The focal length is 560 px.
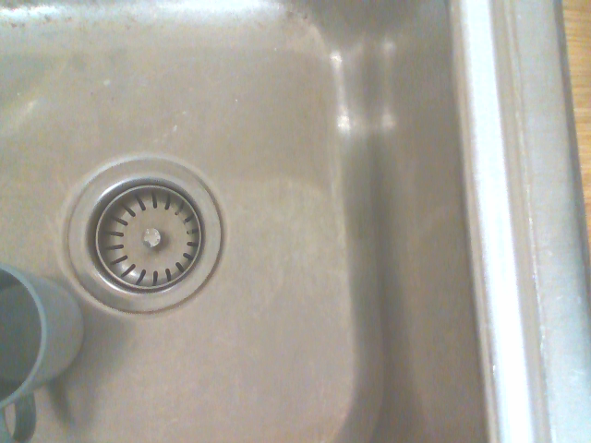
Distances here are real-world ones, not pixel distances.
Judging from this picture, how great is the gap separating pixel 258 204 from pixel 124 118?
0.09 m

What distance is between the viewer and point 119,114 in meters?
0.32

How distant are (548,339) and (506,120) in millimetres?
84

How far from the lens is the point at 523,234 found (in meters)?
0.21

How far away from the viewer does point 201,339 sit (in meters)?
0.30

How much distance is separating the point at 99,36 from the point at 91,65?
0.02 meters

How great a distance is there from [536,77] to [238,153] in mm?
161

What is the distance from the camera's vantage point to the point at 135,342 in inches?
11.94

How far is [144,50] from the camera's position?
0.32 metres

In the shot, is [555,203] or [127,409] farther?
[127,409]

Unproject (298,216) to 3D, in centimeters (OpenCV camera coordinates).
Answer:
(0.1, 0.0, 31.6)

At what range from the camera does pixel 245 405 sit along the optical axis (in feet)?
0.99

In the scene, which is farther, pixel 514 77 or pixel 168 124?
pixel 168 124

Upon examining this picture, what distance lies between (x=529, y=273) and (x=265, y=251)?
14.6cm

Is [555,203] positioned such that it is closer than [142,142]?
Yes

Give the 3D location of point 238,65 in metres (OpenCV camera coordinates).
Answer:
(-0.033, -0.086, 0.322)

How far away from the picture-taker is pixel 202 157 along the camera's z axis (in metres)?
0.32

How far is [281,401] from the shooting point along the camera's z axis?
30.5 centimetres

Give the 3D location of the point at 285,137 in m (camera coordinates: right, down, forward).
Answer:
(-0.006, -0.045, 0.320)

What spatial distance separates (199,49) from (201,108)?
34mm

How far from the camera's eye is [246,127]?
1.046ft
